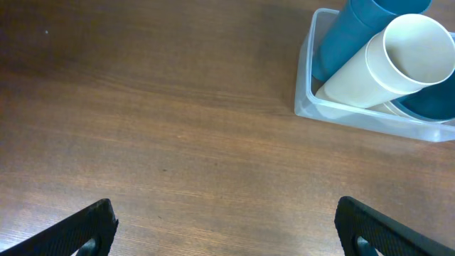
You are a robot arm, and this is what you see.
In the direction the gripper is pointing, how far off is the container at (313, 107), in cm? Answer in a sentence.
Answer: The container at (313, 107) lies ahead of the gripper tips, along the gripper axis, by 28.9 cm.
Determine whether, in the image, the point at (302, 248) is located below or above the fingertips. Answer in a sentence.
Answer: In the image, the point at (302, 248) is below the fingertips.
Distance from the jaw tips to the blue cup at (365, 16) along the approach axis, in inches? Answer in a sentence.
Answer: In the pointing direction, the distance still to close between the jaws and the blue cup at (365, 16) is 10.4 in.
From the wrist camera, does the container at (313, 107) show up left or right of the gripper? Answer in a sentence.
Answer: Measured against the claw, the container at (313, 107) lies right.
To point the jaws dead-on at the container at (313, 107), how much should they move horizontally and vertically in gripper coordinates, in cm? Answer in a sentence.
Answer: To line the gripper up with the container at (313, 107) in its own frame, it should move 14.3 cm right and 6.6 cm down.
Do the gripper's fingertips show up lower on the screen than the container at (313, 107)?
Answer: Yes.
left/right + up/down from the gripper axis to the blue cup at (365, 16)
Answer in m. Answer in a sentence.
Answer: The sideways and vertical offset from the gripper's axis to the blue cup at (365, 16) is 0.182 m right and 0.072 m up.
